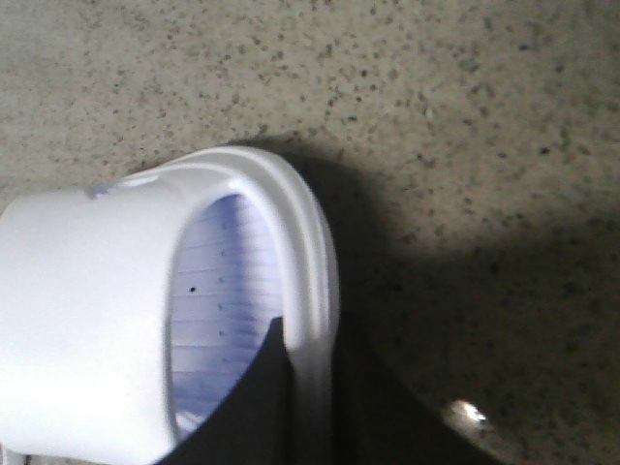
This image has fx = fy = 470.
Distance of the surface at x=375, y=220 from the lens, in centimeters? approx. 13.5 centimeters
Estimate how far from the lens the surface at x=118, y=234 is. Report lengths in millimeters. approx. 133 millimeters
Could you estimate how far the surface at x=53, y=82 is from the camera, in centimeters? approx. 25.8 centimeters
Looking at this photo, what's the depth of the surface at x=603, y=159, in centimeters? approx. 10.1 centimeters
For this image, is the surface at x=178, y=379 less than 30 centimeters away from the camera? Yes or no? yes
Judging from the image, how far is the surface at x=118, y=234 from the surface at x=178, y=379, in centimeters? approx. 5.4 centimeters
